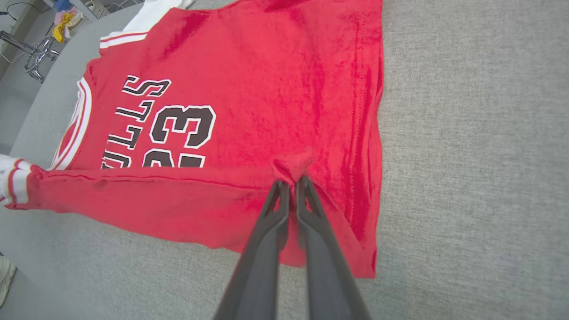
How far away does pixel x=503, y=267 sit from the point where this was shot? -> 0.118 meters
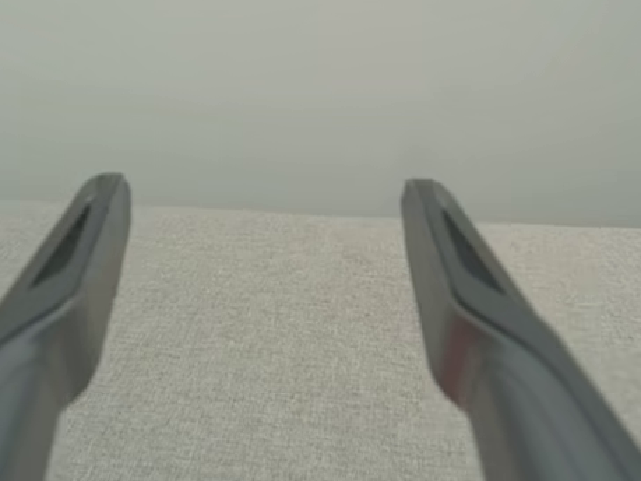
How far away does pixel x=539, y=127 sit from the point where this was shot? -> 0.659 meters
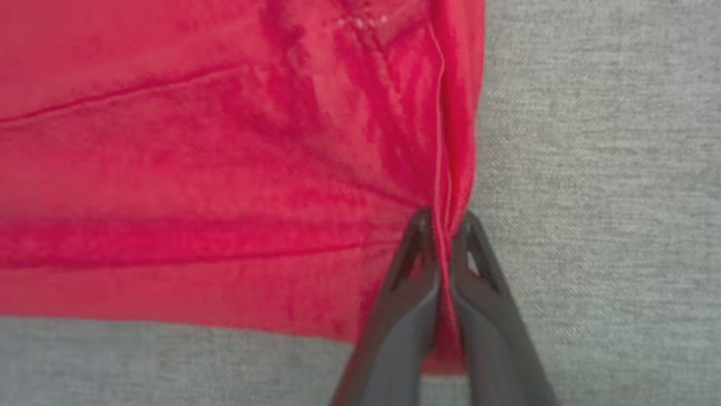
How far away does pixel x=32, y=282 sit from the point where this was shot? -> 0.135 meters
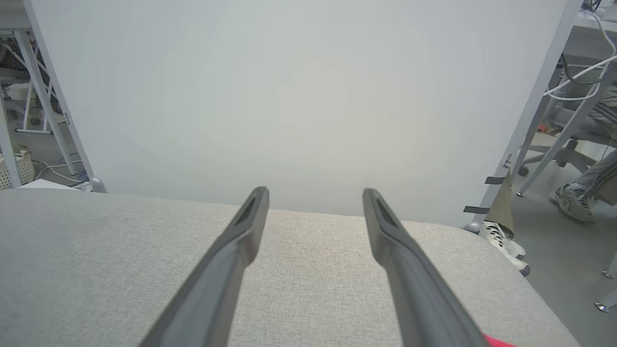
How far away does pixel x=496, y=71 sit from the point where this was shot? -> 0.474 meters
